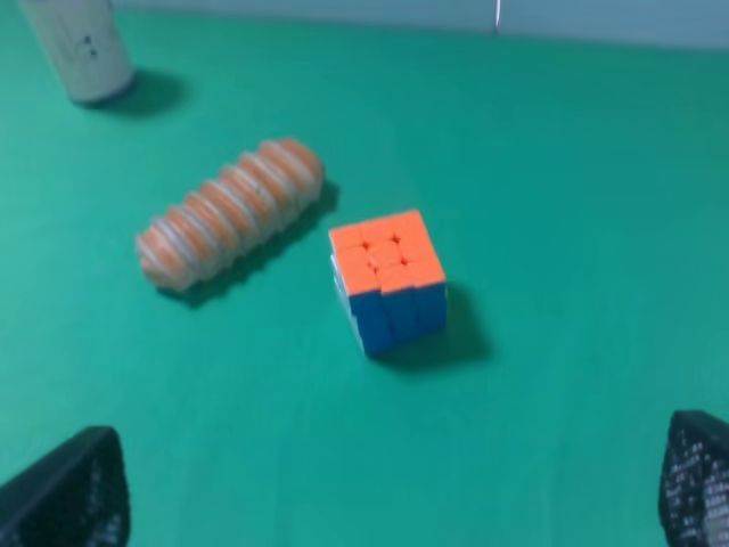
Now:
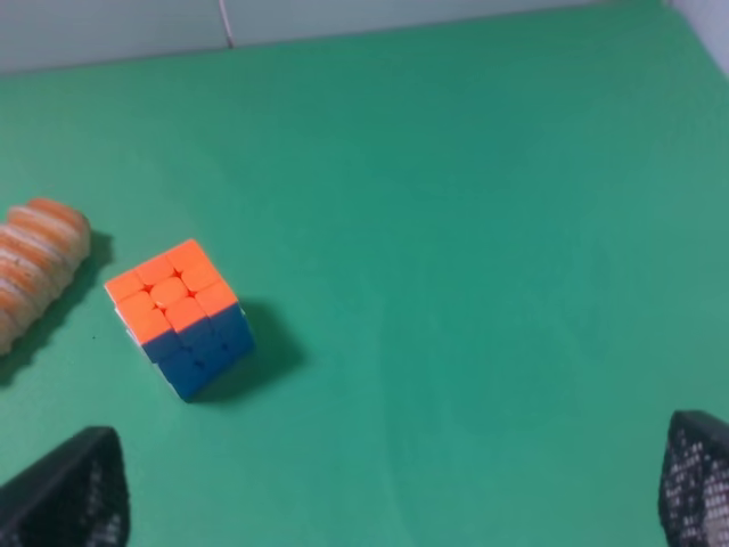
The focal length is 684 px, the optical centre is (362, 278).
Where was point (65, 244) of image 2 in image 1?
[301, 185]
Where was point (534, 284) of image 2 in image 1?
out of view
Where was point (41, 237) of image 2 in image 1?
[283, 174]
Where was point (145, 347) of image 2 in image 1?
[351, 298]
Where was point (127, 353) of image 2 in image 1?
[328, 299]
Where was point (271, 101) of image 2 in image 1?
[520, 94]
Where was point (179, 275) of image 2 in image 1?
[397, 240]
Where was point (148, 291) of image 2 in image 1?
[366, 247]
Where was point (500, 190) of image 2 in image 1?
out of view
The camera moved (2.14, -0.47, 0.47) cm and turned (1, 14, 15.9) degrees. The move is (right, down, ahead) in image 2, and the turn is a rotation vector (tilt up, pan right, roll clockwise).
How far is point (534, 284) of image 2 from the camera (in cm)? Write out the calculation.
Same point in image 1: out of view, so can't triangulate
Depth: about 43.7 cm
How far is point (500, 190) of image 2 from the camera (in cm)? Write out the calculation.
Same point in image 1: out of view, so can't triangulate
Depth: about 49.4 cm
